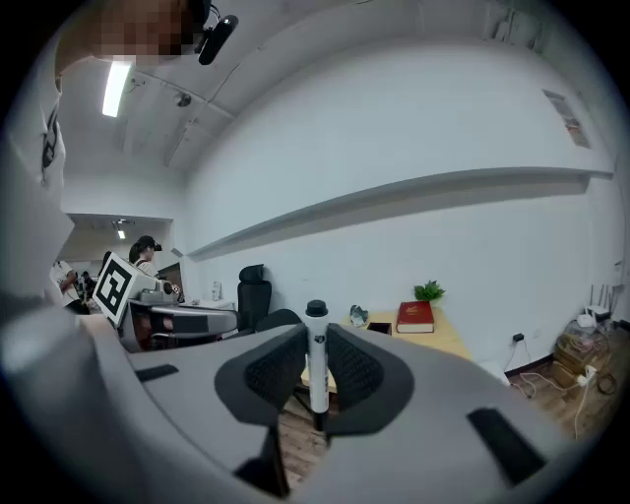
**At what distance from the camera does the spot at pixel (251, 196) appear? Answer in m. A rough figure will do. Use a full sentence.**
The depth of the spot at pixel (251, 196) is 1.23 m.

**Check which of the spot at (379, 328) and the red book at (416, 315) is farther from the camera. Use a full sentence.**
Of the two, the spot at (379, 328) and the red book at (416, 315), the farther is the red book.

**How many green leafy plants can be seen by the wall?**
There is one green leafy plant.

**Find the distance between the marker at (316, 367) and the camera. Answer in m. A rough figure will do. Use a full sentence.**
From the look of it, the marker at (316, 367) is 0.10 m from the camera.

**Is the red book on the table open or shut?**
Shut

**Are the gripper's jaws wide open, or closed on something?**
The jaws are closed on a white marker with a black cap.

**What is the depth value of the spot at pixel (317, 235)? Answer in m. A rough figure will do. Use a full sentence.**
The image puts the spot at pixel (317, 235) at a depth of 1.12 m.

